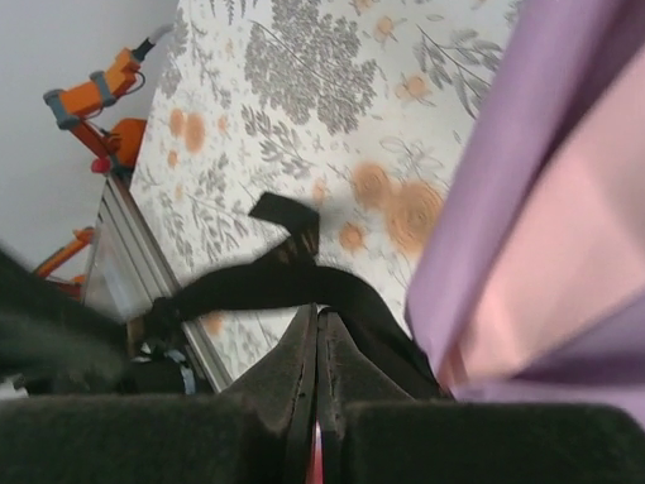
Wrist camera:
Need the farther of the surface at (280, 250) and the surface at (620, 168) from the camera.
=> the surface at (280, 250)
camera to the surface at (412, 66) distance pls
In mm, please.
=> 297 mm
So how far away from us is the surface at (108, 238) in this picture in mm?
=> 697 mm
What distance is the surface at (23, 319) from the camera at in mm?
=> 181 mm
